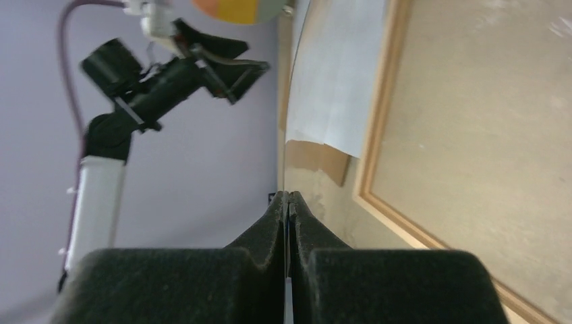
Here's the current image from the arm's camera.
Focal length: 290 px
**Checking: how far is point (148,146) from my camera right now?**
The depth is 72.2 cm.

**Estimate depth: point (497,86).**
The camera is 30.0 cm from point (497,86).

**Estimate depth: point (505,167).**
Around 30.1 cm.

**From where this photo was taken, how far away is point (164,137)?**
About 73.2 cm.

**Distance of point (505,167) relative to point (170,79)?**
Best guess: 43.5 cm.

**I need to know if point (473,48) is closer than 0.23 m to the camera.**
no

